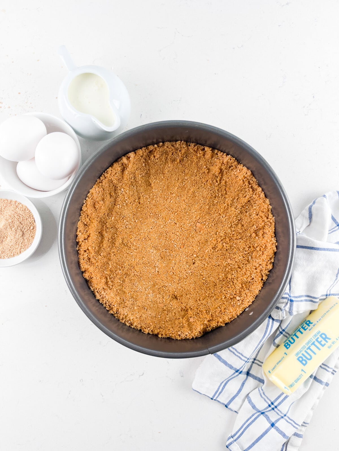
The span of the graham cracker crumb at x=176, y=238 from edge to edge is 216 millimeters.
The span of the round baking pan from edge to edge is 246 millimeters.
The span of the white ceramic pitcher from edge to edge is 72 millimeters.
The estimate for the length of the white egg at x=36, y=177 is 51 millimeters.
The true length of the white ceramic pitcher, not its pixel size, is 108 millimeters.
